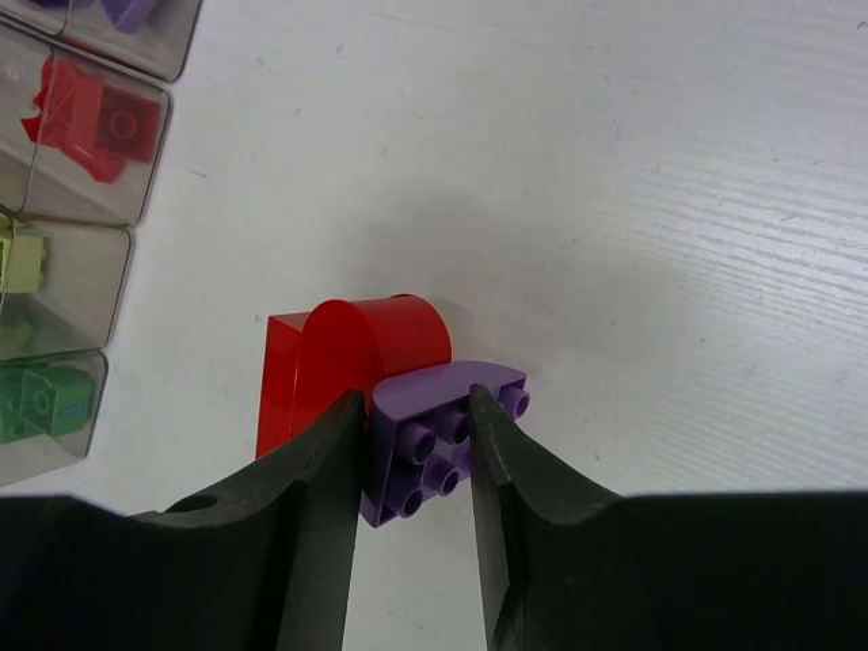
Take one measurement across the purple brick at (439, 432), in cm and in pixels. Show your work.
Real span ≈ 3.5 cm
Edges: (422, 369), (455, 486)
Span in the image = √((455 - 422)² + (486 - 369)²) = 122 px
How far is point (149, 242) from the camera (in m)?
0.30
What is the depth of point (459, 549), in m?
0.24
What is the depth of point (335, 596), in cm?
11.0
